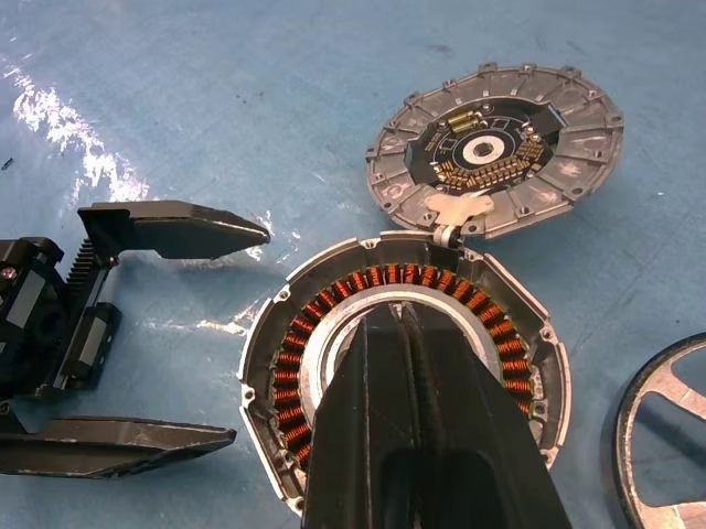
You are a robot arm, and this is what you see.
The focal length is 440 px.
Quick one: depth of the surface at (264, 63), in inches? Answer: Somewhere near 10in.
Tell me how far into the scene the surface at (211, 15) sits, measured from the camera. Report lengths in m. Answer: Roughly 0.30m.
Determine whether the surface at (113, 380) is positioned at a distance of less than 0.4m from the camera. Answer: Yes.
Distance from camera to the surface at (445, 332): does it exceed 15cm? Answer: No.
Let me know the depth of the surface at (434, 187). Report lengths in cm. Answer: The surface at (434, 187) sits about 17cm away.
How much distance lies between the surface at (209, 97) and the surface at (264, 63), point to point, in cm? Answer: Looks like 4cm.
